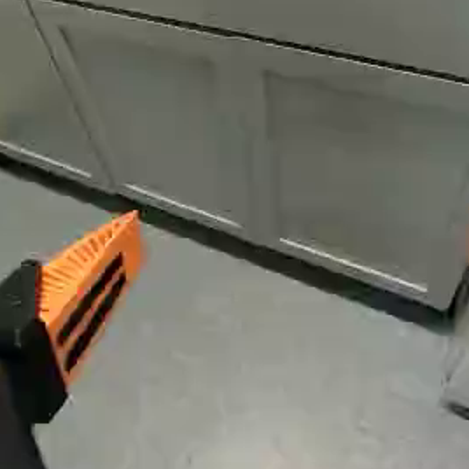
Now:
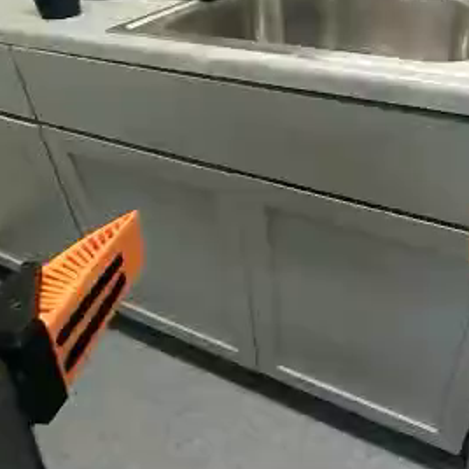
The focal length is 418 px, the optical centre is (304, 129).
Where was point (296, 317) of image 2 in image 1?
[297, 187]
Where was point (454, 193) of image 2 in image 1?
[461, 41]
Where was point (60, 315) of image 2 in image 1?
on the gripper
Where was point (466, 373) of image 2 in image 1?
[460, 232]
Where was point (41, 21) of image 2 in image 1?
out of view
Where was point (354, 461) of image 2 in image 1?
[351, 317]
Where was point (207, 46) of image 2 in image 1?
out of view
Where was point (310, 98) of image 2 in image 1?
out of view
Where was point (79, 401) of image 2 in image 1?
hidden
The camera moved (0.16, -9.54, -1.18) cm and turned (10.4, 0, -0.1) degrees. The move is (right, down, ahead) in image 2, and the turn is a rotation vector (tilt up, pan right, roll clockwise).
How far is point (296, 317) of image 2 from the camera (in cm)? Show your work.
In image 1: (297, 187)
Lens distortion: small
Without the rotation = (297, 187) rotated by (-10.4, 0, 0.1) degrees = (297, 267)
Shift in y = 267 - 317 = -50 px
Pixels from centre = 267 - 129 = 138 px
Depth = (focal length * move down - pixels from centre * move ahead) / shift = (418 * (-9.54) - 138 * (-1.18)) / (-50) = (-3987.72 - (-162.84)) / (-50) = -3824.88 / (-50) = 76.5 cm
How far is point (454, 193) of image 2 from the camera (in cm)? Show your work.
In image 1: (461, 41)
Lens distortion: small
Without the rotation = (461, 41) rotated by (-10.4, 0, 0.1) degrees = (458, 118)
Shift in y = 118 - 193 = -75 px
Pixels from centre = 118 - 129 = -11 px
Depth = (focal length * move down - pixels from centre * move ahead) / shift = (418 * (-9.54) - (-11) * (-1.18)) / (-75) = (-3987.72 - 12.98) / (-75) = -4000.7 / (-75) = 53.3 cm
